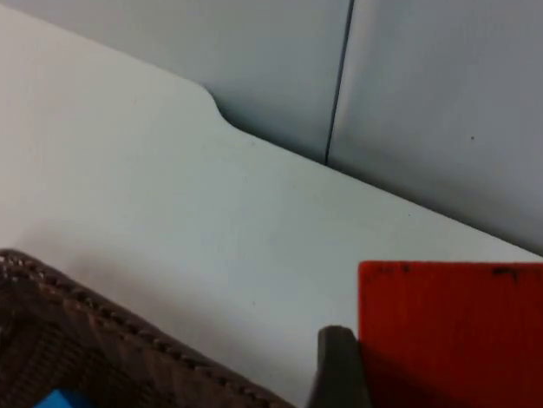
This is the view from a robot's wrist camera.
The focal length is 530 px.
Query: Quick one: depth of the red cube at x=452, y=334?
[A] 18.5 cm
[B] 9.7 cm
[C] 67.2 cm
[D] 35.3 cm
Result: [B] 9.7 cm
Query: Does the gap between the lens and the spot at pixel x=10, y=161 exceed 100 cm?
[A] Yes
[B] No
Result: [B] No
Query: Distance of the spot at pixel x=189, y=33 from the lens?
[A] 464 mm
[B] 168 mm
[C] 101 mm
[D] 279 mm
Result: [A] 464 mm
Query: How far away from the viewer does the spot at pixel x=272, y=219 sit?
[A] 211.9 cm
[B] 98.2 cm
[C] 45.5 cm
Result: [C] 45.5 cm
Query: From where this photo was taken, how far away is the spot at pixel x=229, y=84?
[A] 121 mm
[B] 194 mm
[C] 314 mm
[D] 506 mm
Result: [D] 506 mm
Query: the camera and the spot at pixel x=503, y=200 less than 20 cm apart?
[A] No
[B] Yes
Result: [A] No
